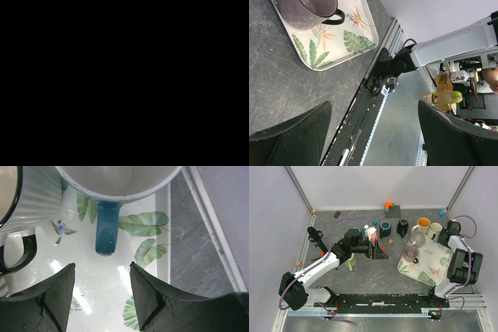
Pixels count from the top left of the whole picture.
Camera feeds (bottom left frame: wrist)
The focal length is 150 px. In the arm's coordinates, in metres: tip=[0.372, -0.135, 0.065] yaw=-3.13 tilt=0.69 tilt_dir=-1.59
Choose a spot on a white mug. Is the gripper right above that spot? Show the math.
White mug: pixel (117, 176)
Where the gripper would land: (102, 254)
Gap right in the image ≈ 0.018 m
Gap up in the image ≈ 0.095 m
Image right, in the arm's axes = (cos(yaw), sin(yaw)) = (cos(-3.13), sin(-3.13)) = (-1.000, -0.012)
Image up, in the arm's axes = (-sin(yaw), cos(yaw)) = (0.012, -1.000)
Move = gap right * image right + gap up * image up = 0.018 * (-1.000, -0.012) + 0.095 * (0.012, -1.000) = (-0.017, -0.095) m
New position = tip + move = (0.372, -0.135) + (-0.017, -0.095) = (0.355, -0.230) m
Length of the move = sqrt((-0.017)^2 + (-0.095)^2) = 0.097 m
Lined up (within 0.02 m)? 0.097 >= 0.02, so no
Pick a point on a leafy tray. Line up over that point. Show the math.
Leafy tray: pixel (89, 252)
Where the gripper would land: (102, 254)
Gap right in the image ≈ -0.017 m
Gap up in the image ≈ 0.003 m
Image right, in the arm's axes = (cos(yaw), sin(yaw)) = (cos(-3.13), sin(-3.13)) = (-1.000, -0.012)
Image up, in the arm's axes = (-sin(yaw), cos(yaw)) = (0.012, -1.000)
Move = gap right * image right + gap up * image up = -0.017 * (-1.000, -0.012) + 0.003 * (0.012, -1.000) = (0.017, -0.003) m
New position = tip + move = (0.372, -0.135) + (0.017, -0.003) = (0.389, -0.138) m
Length of the move = sqrt(0.017^2 + (-0.003)^2) = 0.017 m
Lined up already (within 0.02 m)? 0.017 < 0.02, so yes
